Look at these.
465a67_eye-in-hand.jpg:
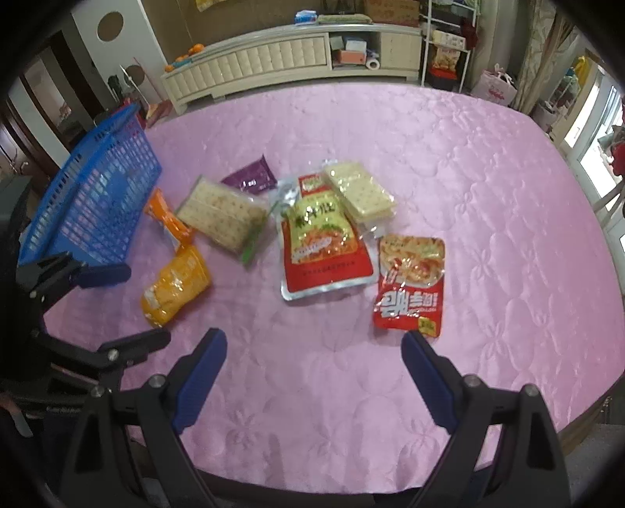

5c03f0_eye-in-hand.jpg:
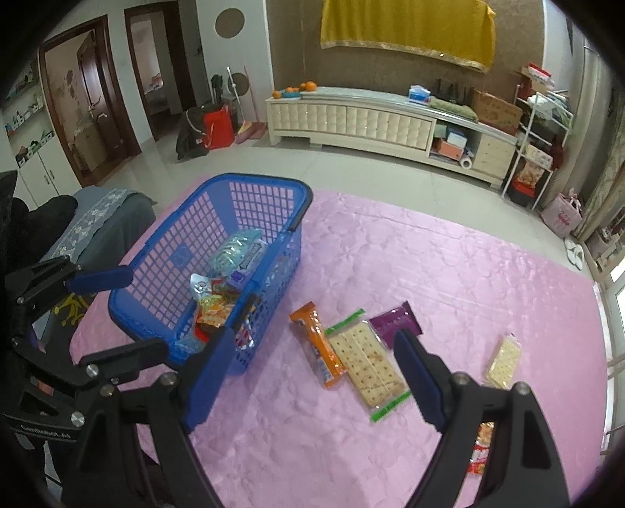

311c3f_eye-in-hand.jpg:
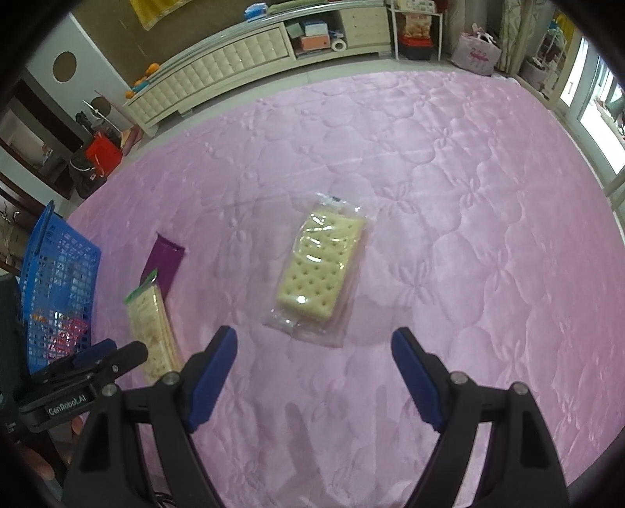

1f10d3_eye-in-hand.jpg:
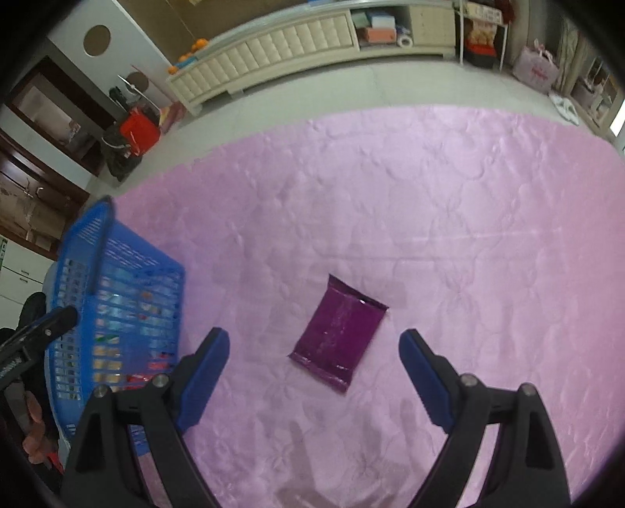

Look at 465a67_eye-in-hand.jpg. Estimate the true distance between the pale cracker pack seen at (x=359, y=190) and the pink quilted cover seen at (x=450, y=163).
0.136 meters
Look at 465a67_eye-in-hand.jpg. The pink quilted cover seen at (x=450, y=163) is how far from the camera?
0.242 meters
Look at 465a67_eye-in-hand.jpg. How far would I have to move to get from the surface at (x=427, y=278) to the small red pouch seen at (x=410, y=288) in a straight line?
0.019 meters
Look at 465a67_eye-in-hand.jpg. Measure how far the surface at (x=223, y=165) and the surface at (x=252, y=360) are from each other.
0.241 meters
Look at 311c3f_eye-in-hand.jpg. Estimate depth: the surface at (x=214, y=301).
0.208 meters
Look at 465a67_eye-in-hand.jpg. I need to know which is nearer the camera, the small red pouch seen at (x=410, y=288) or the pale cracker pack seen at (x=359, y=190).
the small red pouch
